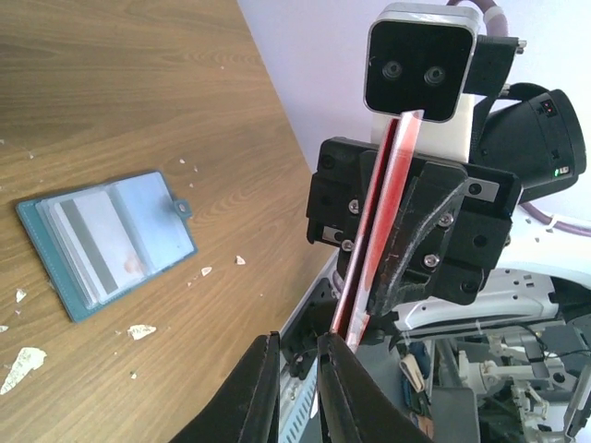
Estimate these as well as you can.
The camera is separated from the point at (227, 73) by 590 mm.
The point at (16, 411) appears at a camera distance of 246 mm.
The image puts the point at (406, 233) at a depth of 130 mm.
